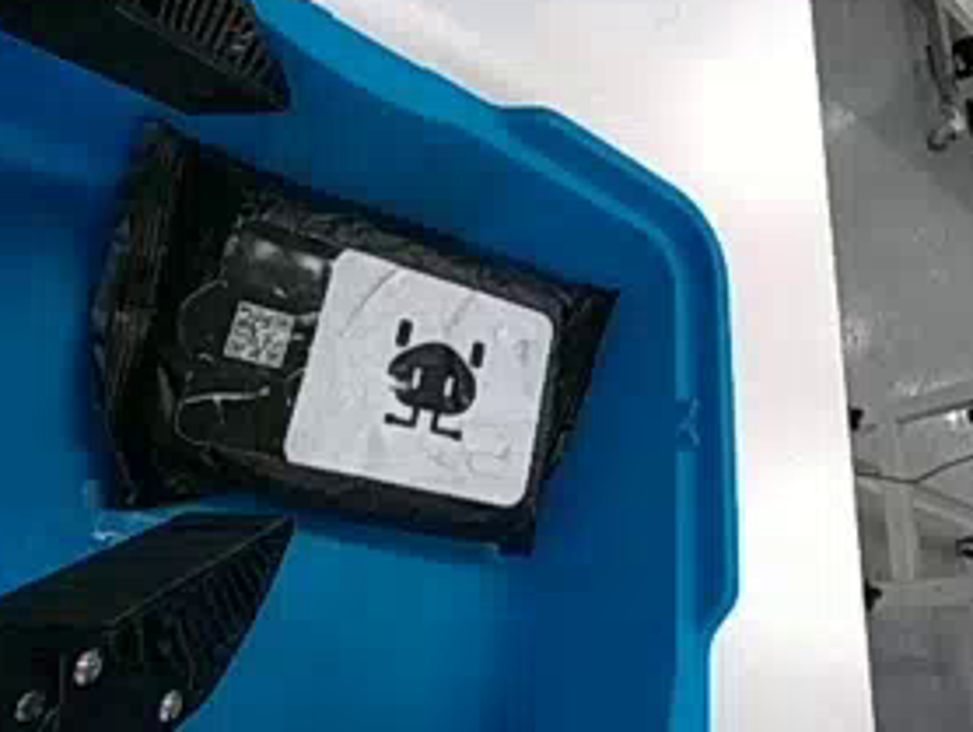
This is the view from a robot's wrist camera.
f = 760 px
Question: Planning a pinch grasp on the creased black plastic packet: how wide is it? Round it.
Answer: 8 centimetres

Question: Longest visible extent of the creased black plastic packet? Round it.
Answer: 12 centimetres

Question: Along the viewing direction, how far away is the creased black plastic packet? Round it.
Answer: 19 centimetres

